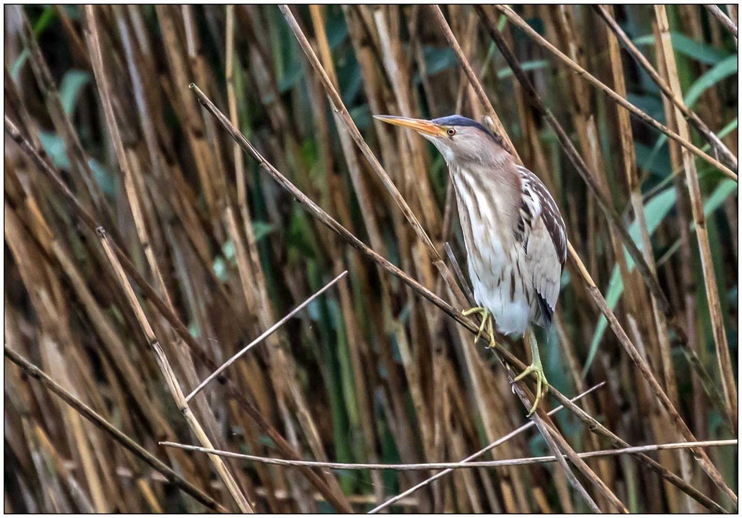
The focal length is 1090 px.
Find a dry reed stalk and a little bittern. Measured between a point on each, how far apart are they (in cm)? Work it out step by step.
Dry reed stalk: at (463, 463), depth: about 75.1 cm
Little bittern: at (501, 231), depth: about 92.1 cm
Gap across the image: about 17.0 cm
Depth gap = 92.1 - 75.1 = 17.0 cm
Distance = sqrt(gap across the image^2 + depth gap^2) = sqrt(17.0^2 + 17.0^2) = 24.0 cm
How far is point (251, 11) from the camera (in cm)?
102.8
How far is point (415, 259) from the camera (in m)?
0.941
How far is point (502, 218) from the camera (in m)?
0.921
